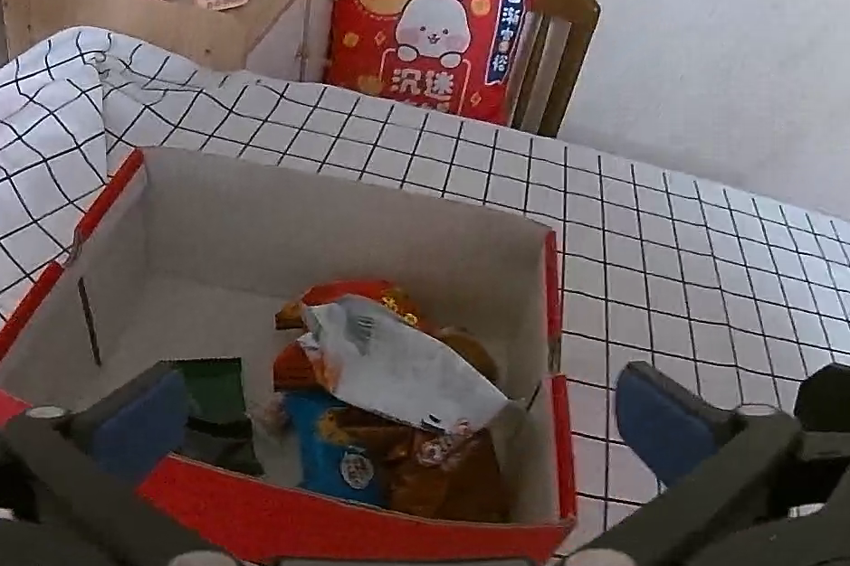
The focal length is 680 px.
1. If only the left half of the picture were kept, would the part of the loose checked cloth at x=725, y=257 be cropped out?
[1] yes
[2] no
1
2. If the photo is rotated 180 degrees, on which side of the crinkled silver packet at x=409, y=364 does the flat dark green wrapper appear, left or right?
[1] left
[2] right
2
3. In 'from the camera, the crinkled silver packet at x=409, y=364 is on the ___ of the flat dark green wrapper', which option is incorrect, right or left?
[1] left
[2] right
1
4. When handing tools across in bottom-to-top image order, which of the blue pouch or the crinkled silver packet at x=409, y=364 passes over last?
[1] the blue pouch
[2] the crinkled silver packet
2
